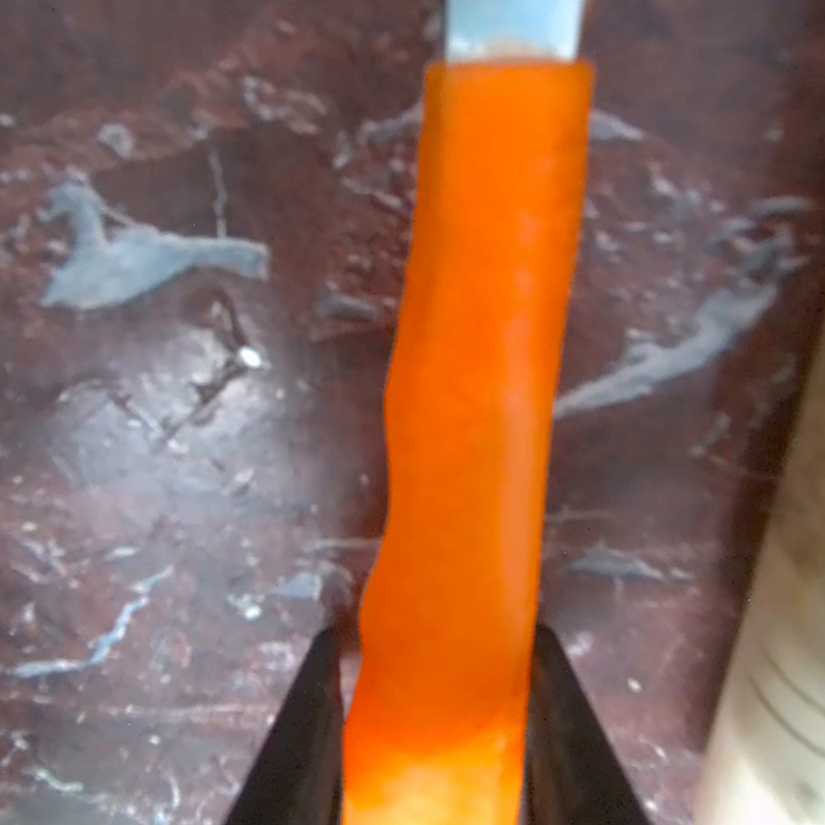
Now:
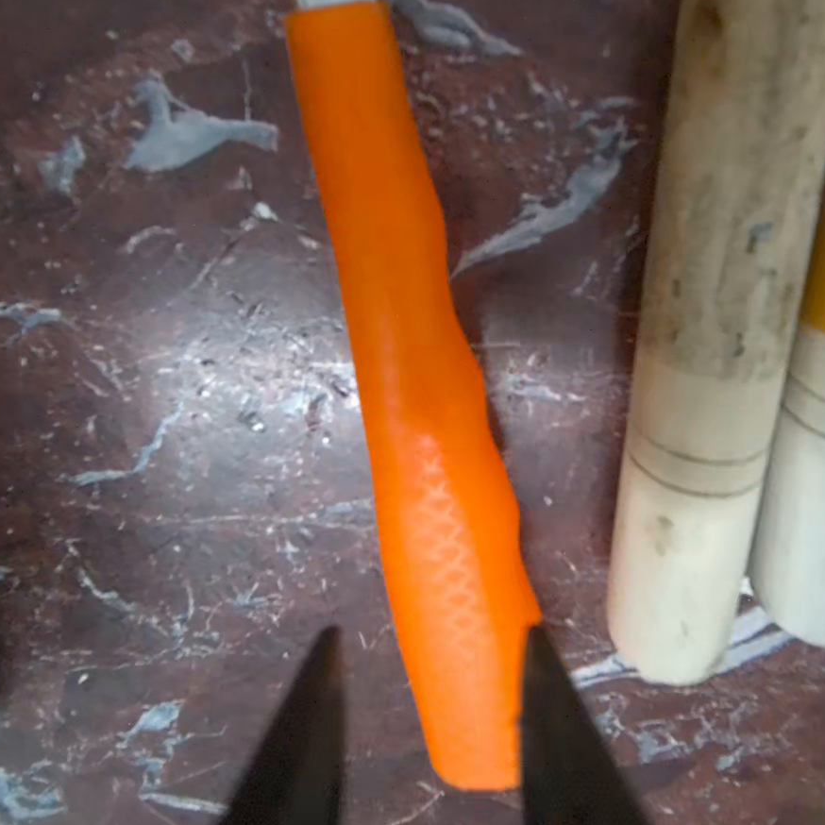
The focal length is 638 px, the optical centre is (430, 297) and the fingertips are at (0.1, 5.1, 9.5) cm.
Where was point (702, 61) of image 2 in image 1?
out of view
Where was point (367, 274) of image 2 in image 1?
[438, 475]
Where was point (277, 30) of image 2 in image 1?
[264, 108]
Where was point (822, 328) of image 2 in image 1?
out of view
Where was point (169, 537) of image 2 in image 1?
[143, 729]
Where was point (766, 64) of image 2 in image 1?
out of view
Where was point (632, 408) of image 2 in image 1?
[756, 602]
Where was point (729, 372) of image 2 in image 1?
out of view
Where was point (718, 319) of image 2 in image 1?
out of view
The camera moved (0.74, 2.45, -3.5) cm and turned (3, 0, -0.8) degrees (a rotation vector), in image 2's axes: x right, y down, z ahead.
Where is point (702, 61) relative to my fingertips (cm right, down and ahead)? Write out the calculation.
In image 1: out of view, so can't triangulate
Estimated depth ≈ 8.5 cm
Right of the camera ≈ 3.6 cm
Down from the camera ≈ -2.9 cm
From the fingertips = (right, down, depth) - fingertips = (3.6, -2.9, 8.5) - (0.1, 5.1, 9.5) = (3.5, -8.0, -1.0) cm
Between the fingers? no
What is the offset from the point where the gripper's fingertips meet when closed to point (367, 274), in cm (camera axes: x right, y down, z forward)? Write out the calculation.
In image 1: (438, 475)
Lens distortion: small
Without the rotation = (438, 475) rotated by (-3, 0, 0.8) degrees = (435, 512)
Shift in y = 512 - 274 = 238 px
Pixels from centre = 512 - 297 = 215 px
Depth = (focal length · move down - pixels from centre · move ahead) / shift = (638 · 2.45 - 215 · (-3.5)) / 238 = (1563.1 - (-752.5)) / 238 = 2315.6 / 238 = 9.7 cm
Right of the camera = (x - centre x) · depth / focal length = (367 - 430) · 9.7 / 638 = -1.0 cm
Down from the camera = (y - centre y) · depth / focal length = (274 - 297) · 9.7 / 638 = -0.3 cm
From the fingertips = (right, down, depth) - fingertips = (-1.0, -0.3, 9.7) - (0.1, 5.1, 9.5) = (-1.1, -5.4, 0.2) cm
Between the fingers? no
